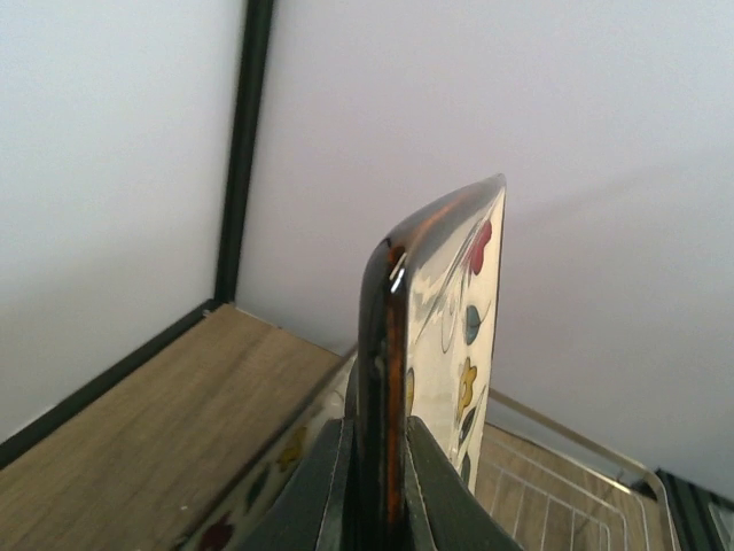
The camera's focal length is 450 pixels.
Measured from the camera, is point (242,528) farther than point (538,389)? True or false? false
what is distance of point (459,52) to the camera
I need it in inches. 20.7 inches
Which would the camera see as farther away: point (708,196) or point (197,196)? point (197,196)
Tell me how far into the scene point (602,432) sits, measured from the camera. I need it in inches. 25.6 inches
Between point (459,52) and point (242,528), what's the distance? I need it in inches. 20.6 inches
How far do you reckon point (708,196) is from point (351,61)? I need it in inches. 17.7 inches
